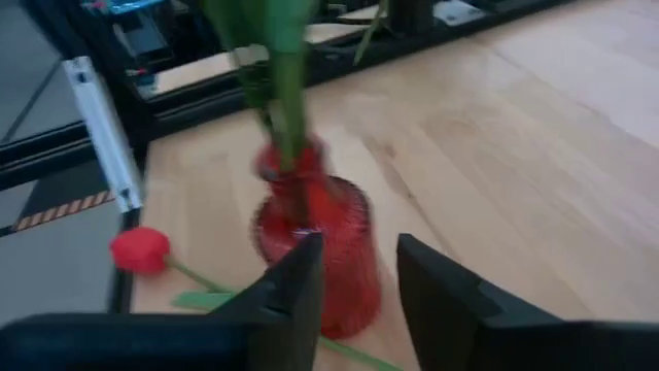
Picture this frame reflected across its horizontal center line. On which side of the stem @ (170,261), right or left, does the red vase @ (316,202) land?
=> Right.
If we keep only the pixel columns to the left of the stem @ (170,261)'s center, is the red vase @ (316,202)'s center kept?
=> No.
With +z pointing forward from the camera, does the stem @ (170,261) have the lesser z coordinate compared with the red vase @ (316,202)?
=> No.
